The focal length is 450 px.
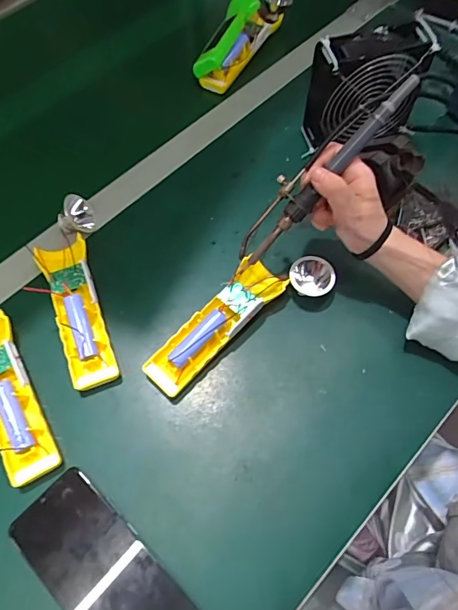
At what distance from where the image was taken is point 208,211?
0.51 m

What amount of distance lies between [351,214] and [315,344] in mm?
130

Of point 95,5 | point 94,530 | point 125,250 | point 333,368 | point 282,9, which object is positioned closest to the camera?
point 94,530

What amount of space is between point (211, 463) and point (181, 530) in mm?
58

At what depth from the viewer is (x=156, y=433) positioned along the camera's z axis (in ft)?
1.34

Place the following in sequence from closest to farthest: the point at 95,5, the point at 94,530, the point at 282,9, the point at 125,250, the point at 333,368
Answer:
the point at 94,530 → the point at 333,368 → the point at 125,250 → the point at 282,9 → the point at 95,5

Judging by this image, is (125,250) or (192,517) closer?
(192,517)

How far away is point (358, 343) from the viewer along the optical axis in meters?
0.44

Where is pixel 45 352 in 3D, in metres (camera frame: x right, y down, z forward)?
(-0.183, 0.048, 0.450)

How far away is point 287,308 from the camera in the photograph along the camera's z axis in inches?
18.35

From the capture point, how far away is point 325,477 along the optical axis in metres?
0.40

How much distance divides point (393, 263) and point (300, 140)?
0.22 m

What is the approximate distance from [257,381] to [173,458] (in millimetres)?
103

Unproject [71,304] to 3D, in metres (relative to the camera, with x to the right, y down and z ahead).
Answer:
(-0.153, 0.000, 0.438)

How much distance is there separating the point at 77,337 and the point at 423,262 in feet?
1.10

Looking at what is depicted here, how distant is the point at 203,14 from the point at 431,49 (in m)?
0.46

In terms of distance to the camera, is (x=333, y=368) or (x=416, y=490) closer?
(x=333, y=368)

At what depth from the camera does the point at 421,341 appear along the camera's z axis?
1.392ft

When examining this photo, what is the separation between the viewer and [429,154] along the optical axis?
56.0cm

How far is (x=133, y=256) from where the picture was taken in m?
0.49

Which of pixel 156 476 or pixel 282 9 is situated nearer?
pixel 156 476

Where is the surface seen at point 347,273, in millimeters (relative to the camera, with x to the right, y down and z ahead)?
(136, -36, 516)

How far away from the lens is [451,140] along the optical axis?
57.2cm
